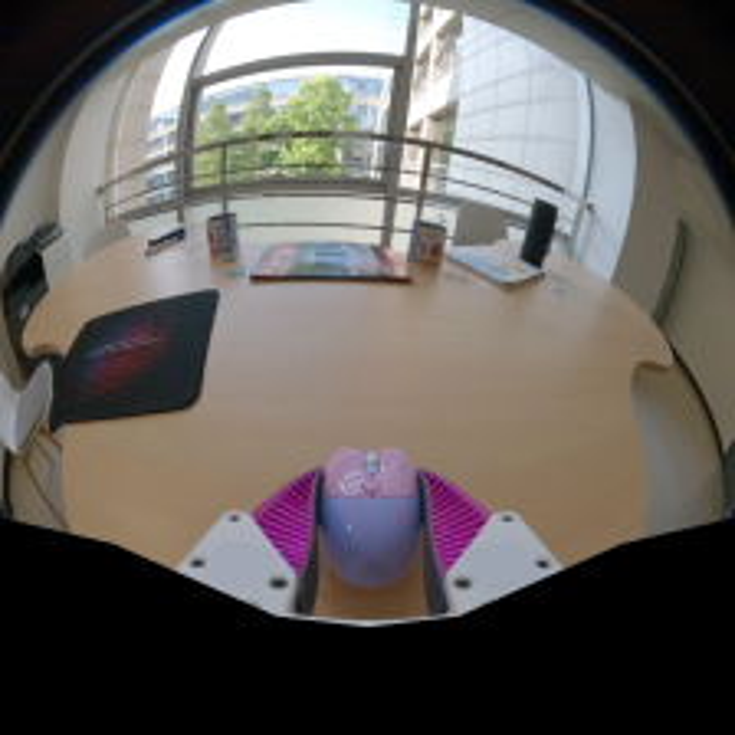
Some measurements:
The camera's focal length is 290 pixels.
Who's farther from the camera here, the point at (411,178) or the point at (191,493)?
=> The point at (411,178), it's more distant.
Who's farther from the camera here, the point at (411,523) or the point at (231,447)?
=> The point at (231,447), it's more distant.
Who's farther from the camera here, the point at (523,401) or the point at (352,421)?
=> The point at (523,401), it's more distant.
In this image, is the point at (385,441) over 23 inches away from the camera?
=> Nope
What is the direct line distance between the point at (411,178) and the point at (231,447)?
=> approx 73.6 inches
